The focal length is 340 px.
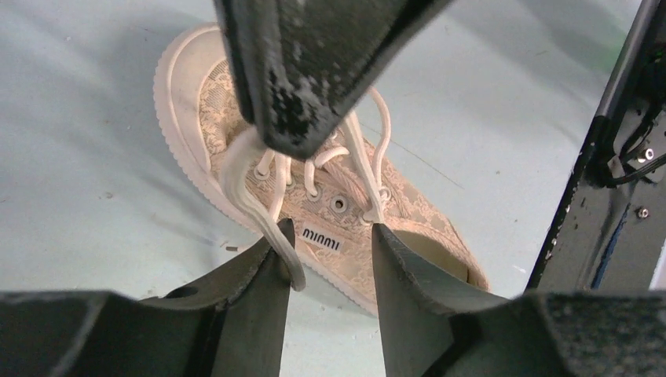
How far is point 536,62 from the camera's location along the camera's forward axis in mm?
301

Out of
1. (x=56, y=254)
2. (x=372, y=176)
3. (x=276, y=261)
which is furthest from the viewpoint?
(x=56, y=254)

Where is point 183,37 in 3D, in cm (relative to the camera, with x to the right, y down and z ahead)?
(-8.3, -8.3, 18.3)

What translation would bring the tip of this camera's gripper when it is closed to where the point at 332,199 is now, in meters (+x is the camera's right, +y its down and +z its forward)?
(0.001, -0.012, 0.035)

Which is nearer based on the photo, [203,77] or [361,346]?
[203,77]

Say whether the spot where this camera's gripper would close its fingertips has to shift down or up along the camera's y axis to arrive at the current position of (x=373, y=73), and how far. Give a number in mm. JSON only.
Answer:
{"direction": "up", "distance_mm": 39}

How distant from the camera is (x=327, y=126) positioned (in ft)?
0.21

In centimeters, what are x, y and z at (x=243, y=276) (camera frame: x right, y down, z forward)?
(-2.3, 2.2, 8.6)

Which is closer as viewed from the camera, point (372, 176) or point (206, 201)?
point (372, 176)

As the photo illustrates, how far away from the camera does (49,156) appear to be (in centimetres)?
20.5

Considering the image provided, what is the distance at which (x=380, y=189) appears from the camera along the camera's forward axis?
0.18 m

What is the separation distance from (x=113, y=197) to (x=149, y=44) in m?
0.10

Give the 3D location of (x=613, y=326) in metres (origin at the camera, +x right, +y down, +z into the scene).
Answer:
(0.027, 0.013, 0.032)

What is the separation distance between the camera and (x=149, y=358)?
40 millimetres

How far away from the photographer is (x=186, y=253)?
22.3 cm

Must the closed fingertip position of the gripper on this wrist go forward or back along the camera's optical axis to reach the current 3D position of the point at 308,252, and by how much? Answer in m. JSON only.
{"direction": "forward", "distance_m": 0.043}

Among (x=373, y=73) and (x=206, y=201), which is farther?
(x=206, y=201)

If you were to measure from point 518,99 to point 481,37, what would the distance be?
6.3 cm

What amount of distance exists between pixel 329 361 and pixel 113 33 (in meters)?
0.27

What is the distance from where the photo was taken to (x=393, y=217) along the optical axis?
0.591 ft

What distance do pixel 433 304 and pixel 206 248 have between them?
0.20 m

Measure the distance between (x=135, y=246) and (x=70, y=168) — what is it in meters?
0.06

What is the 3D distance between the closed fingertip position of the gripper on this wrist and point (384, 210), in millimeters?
44

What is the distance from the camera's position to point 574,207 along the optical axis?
306mm

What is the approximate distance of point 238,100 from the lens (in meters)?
0.06

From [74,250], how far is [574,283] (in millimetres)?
399

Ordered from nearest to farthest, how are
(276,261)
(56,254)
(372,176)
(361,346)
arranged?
(276,261)
(372,176)
(56,254)
(361,346)
